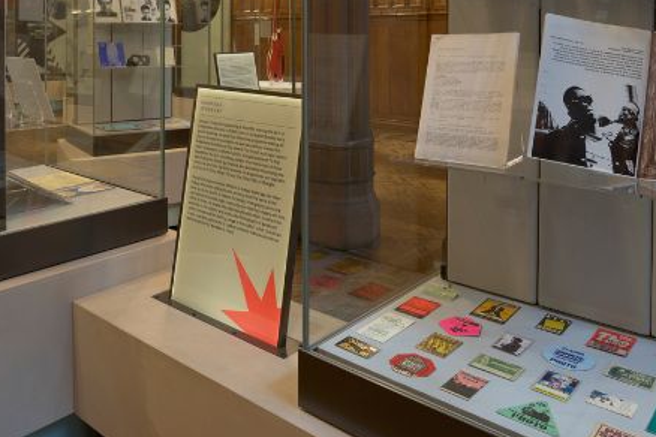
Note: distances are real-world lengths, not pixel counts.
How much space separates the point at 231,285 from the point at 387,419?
2.46 ft

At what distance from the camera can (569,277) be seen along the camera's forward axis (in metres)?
1.61

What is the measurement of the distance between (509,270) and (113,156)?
1733 millimetres

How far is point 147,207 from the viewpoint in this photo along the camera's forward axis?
2.46 metres

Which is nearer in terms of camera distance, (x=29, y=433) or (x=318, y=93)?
(x=318, y=93)

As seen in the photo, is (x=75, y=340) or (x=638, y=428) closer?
(x=638, y=428)

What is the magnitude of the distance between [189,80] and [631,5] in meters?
6.00

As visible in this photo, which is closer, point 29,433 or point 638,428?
point 638,428

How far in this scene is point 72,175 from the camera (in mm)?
2681

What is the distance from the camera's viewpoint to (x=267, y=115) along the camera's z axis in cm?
189

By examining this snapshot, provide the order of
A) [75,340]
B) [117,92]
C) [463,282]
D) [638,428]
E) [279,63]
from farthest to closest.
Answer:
[279,63], [117,92], [75,340], [463,282], [638,428]

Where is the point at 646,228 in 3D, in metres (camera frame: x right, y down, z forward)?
(0.63, 0.02, 1.49)

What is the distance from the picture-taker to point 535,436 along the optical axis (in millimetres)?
1186

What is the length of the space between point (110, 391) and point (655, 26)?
1.62 meters

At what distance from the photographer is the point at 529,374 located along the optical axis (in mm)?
1374

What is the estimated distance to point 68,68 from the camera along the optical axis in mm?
2632

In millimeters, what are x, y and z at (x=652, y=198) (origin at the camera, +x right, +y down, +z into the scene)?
(591, -40, 1362)

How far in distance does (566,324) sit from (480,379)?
34cm

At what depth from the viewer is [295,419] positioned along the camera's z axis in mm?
1467

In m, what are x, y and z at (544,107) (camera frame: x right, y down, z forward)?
(0.40, -0.21, 1.36)

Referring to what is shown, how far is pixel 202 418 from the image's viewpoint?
5.50 ft

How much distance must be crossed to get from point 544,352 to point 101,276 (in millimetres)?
1378

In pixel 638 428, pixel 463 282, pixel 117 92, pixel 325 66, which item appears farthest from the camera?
pixel 117 92
